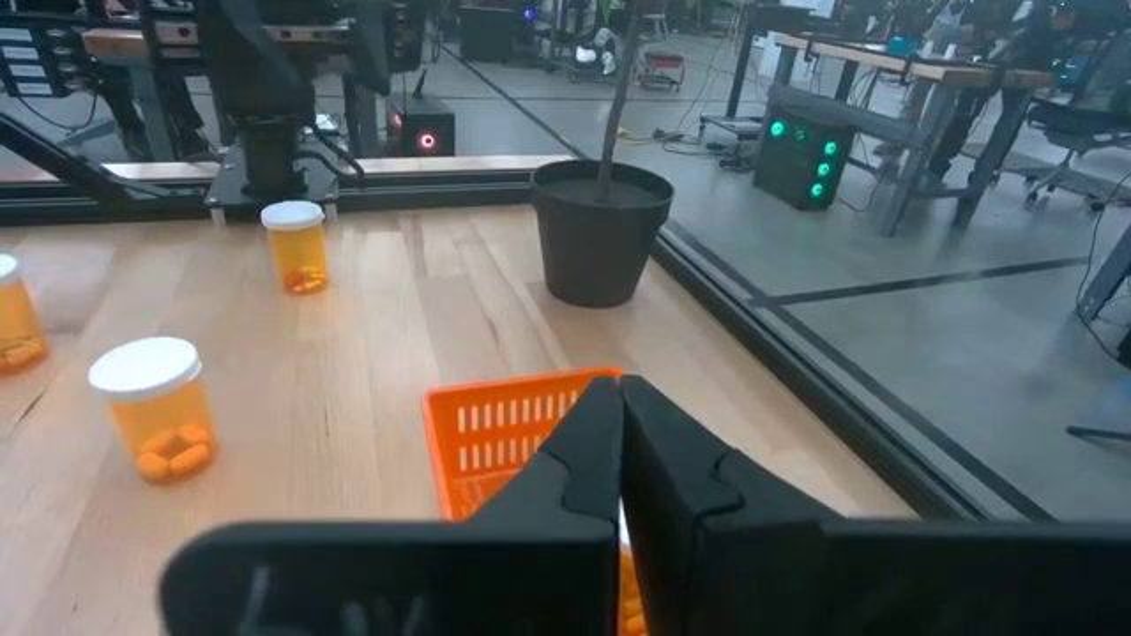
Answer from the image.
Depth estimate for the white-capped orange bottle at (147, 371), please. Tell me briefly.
28.0 cm from the camera.

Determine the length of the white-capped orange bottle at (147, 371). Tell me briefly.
That's around 7.6 cm.

